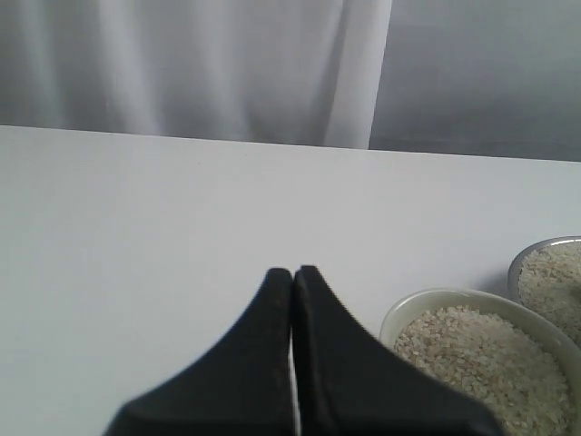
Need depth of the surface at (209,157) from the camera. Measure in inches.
24.1 inches
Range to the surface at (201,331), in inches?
14.0 inches
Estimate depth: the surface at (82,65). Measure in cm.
67.5 centimeters
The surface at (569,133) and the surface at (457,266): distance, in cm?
46.9 centimeters
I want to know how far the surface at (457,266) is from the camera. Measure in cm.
43.0 centimeters
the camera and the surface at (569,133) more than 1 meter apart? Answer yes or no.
no
